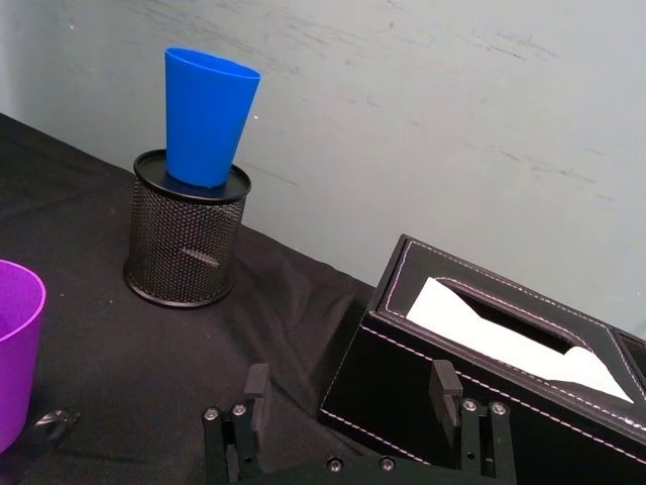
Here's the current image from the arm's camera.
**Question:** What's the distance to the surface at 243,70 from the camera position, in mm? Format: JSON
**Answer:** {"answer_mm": 289}

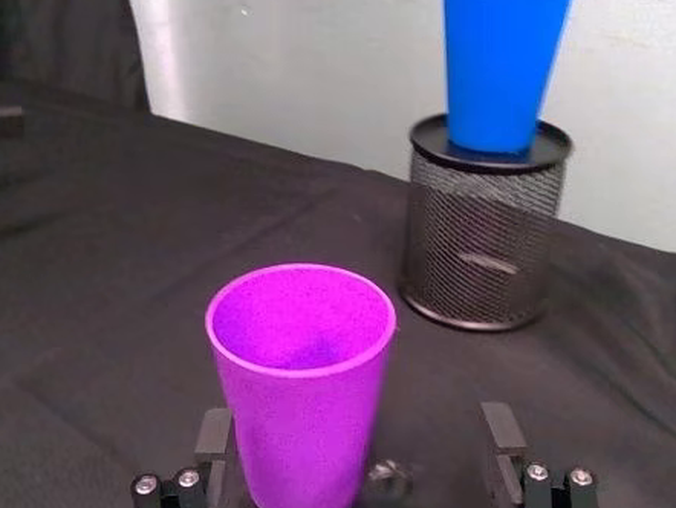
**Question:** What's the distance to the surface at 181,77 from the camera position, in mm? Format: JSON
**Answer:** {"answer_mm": 1041}

